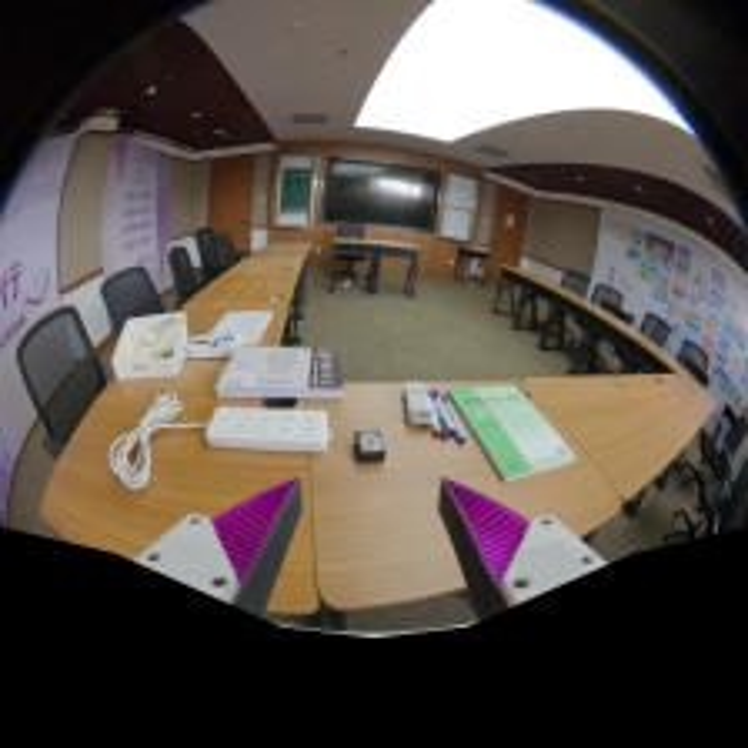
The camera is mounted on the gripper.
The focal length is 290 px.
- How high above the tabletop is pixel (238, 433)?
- 27 millimeters
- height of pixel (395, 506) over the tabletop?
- 0 millimeters
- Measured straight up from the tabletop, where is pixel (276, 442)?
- 22 millimeters
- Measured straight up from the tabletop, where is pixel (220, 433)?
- 26 millimeters
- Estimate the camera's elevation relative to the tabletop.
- 370 millimeters
